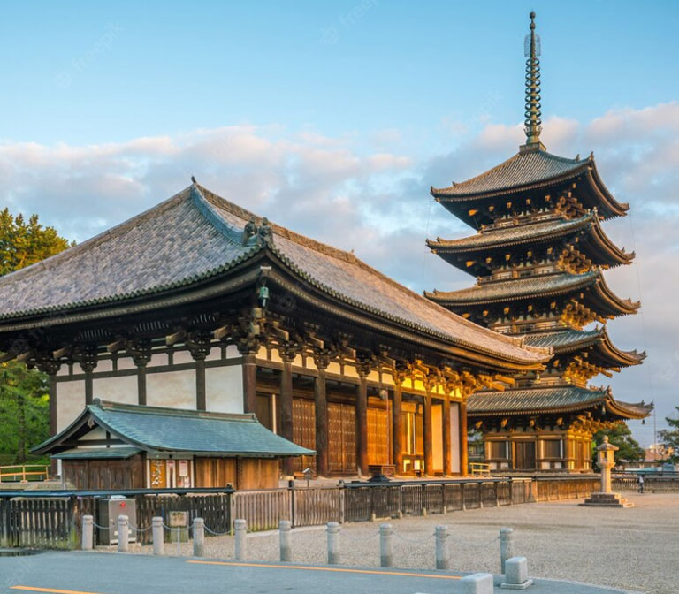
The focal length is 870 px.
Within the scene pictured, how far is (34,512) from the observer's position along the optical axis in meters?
17.9

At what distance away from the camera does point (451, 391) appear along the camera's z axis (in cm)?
3766

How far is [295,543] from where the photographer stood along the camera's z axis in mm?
18219

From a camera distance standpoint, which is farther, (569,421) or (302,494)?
(569,421)

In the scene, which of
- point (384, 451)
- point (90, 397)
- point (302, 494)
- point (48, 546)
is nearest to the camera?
point (48, 546)

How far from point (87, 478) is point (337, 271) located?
15.7 metres

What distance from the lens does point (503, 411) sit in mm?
48875

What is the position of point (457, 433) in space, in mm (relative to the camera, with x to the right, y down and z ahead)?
(5200, 6018, 38500)

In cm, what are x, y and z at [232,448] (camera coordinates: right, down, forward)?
(-255, 359, 2072)

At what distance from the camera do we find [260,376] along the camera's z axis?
26859 mm

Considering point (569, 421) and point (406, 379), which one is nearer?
point (406, 379)

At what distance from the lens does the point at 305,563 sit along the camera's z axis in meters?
15.0

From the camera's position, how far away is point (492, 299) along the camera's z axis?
50.7 meters

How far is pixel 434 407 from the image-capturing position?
37406 mm

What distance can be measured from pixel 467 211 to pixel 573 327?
10600 mm

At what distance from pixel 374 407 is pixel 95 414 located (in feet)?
52.0

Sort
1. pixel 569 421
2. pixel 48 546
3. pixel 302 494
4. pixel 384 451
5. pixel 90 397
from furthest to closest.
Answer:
pixel 569 421 → pixel 384 451 → pixel 90 397 → pixel 302 494 → pixel 48 546

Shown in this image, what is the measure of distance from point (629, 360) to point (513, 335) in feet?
27.0

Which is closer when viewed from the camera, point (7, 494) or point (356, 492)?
point (7, 494)

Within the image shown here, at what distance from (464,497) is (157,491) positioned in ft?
50.0

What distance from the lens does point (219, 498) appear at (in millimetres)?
19219

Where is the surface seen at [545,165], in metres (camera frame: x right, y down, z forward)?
(12.90, -8.21, 54.62)

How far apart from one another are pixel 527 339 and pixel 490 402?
13.9ft
